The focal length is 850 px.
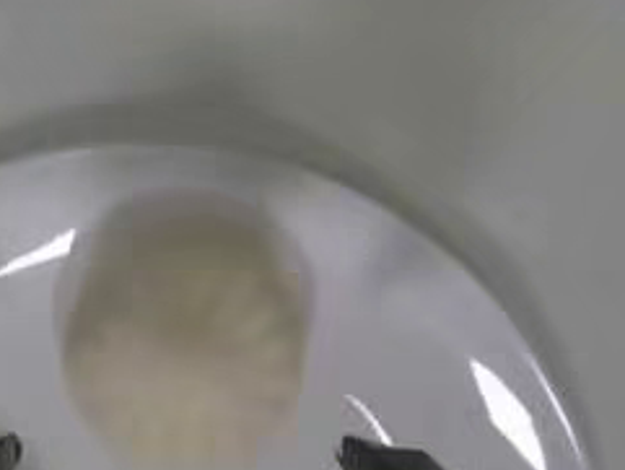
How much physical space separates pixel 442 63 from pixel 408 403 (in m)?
0.127

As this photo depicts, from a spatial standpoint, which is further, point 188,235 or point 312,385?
point 312,385

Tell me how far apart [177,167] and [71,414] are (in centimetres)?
9.2

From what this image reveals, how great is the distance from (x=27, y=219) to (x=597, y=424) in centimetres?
22.3

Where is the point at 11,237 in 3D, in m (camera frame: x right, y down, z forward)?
(-0.099, 0.001, 0.269)

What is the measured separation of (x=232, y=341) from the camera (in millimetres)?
257

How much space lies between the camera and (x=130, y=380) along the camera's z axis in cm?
25.3

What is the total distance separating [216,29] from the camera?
0.312 metres

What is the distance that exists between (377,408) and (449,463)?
3.3 cm

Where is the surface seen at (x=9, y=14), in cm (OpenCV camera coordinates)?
(-10.9, -8.0, 29.2)

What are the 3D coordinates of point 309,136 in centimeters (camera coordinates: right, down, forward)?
(-0.2, -3.6, 31.9)

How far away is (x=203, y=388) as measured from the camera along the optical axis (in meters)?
0.255

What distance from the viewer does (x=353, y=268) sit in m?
0.299

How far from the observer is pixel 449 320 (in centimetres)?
30.7

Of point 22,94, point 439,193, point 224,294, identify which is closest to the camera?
point 224,294

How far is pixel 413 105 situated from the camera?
1.085 ft

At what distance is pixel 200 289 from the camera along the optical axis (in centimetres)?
25.7

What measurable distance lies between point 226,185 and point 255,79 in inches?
2.04

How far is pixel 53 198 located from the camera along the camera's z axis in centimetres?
27.0

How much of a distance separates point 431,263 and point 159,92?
113 millimetres

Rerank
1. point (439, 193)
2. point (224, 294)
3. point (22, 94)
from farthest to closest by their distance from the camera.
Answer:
point (439, 193), point (22, 94), point (224, 294)

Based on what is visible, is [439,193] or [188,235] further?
[439,193]
